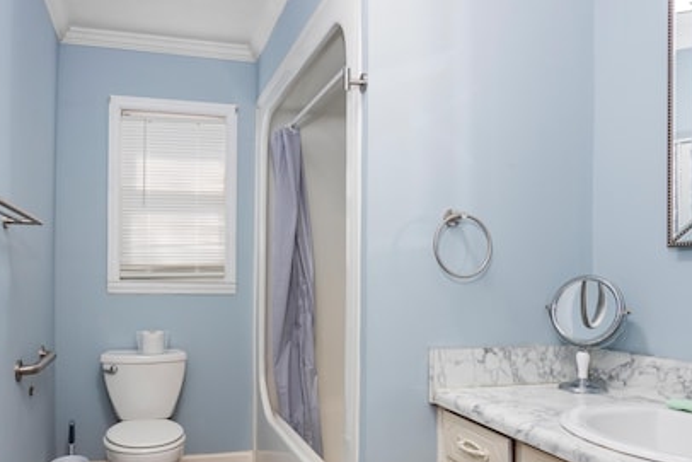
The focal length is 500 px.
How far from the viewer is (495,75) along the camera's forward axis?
5.55ft

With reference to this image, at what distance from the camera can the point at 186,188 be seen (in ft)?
9.21

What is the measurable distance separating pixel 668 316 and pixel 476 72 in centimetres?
89

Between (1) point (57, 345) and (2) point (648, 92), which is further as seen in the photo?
(1) point (57, 345)

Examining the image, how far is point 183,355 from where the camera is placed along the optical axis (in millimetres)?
2559

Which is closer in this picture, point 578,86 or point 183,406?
point 578,86

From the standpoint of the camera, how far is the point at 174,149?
9.18ft

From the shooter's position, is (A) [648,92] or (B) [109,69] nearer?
(A) [648,92]

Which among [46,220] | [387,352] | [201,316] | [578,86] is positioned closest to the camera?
[387,352]

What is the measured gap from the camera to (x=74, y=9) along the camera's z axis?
2.47 meters

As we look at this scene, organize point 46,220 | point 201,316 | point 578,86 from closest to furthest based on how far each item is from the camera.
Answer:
1. point 578,86
2. point 46,220
3. point 201,316

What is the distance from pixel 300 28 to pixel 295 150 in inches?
22.3

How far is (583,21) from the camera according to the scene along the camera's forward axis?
1.83m

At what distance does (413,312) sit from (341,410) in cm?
90

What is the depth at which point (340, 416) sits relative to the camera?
221 cm

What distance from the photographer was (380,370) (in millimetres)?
1474

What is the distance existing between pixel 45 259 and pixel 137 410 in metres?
0.89

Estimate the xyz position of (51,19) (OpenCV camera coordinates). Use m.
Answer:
(-1.44, -1.03, 2.36)

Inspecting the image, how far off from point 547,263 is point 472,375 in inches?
17.6

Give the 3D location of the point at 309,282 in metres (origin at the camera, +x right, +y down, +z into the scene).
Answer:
(-0.18, 0.25, 2.38)

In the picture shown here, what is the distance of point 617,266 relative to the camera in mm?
1703

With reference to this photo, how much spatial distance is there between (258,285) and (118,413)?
39.8 inches

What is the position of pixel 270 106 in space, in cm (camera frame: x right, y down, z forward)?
(-41, -65, 268)
